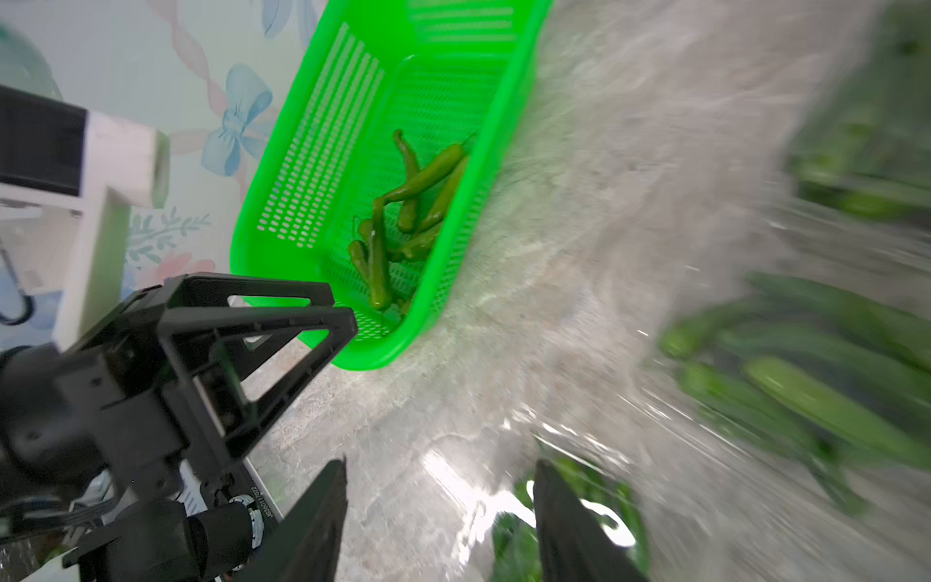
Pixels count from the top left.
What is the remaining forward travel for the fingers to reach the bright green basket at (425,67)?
42.6 centimetres
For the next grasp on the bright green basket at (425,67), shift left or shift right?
left
